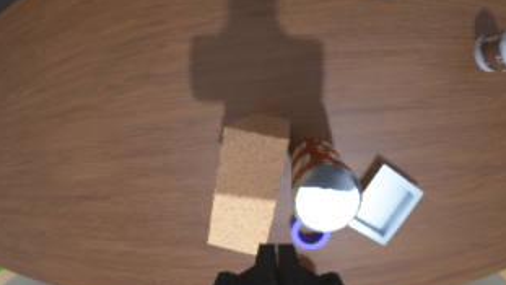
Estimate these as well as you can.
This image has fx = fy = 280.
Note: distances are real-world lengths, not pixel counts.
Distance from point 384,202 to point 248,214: 21 centimeters
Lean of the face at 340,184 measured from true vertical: 89 deg
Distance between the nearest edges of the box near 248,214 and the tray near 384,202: 9 centimeters
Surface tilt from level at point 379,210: 0 deg
